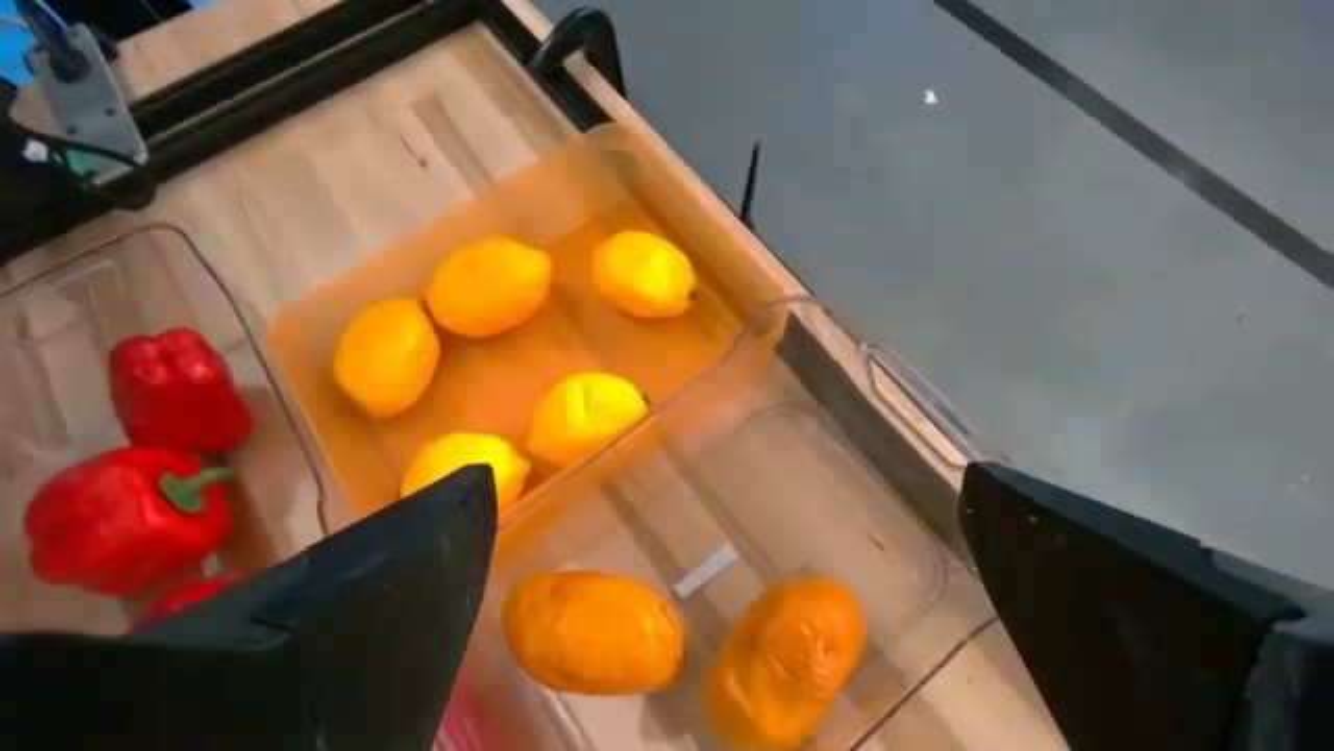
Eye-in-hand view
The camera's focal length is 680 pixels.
**From the viewpoint of someone looking back toward the camera, is the bumpy yellow lemon at (640,263) left of the red pepper at (128,522)?**
yes

**If the box drawn around the bumpy yellow lemon at (640,263) is expanded until it covers the red pepper at (128,522) too, which vertical edge of the box stays where it was, the right or left one?**
right

